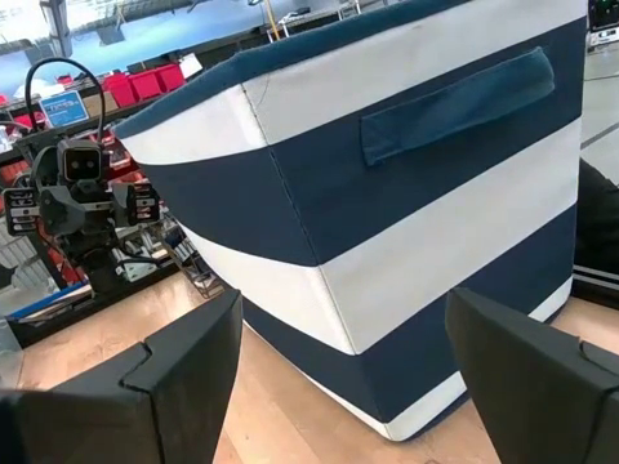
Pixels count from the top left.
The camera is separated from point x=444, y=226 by 25 cm.
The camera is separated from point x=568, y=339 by 8 cm.
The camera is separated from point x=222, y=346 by 9 cm.
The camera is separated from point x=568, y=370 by 6 cm.
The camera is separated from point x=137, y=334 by 58 cm.
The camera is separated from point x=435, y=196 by 24 cm.
